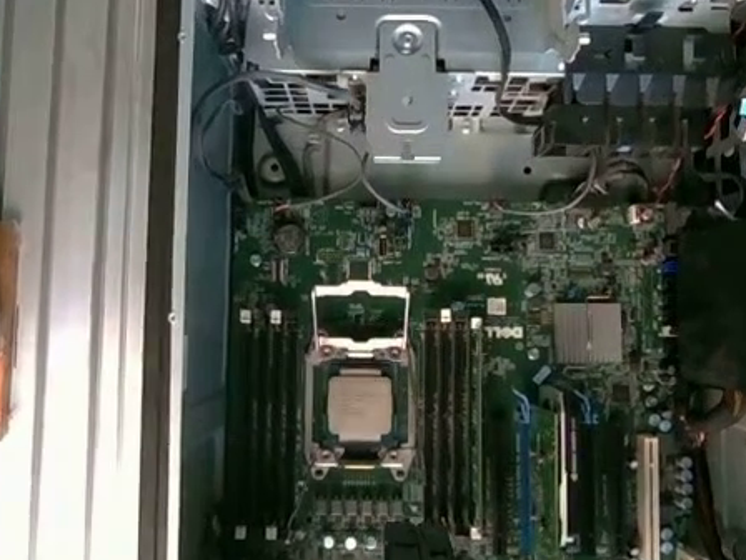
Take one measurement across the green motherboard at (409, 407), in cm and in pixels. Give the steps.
True span ≈ 30.5 cm
Endpoints: (228, 402), (669, 415)
Span in pixels = sqrt((669 - 228)^2 + (415 - 402)^2) = 441 px
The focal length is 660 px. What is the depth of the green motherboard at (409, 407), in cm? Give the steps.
Distance from the camera = focal length * true span / span in pixels = 660 * 30.5 / 441 = 45.6 cm
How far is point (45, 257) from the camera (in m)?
0.489
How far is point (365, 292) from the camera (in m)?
0.466
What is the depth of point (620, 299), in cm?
46.7
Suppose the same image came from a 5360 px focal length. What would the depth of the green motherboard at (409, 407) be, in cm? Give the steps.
Distance from the camera = focal length * true span / span in pixels = 5360 * 30.5 / 441 = 370.7 cm
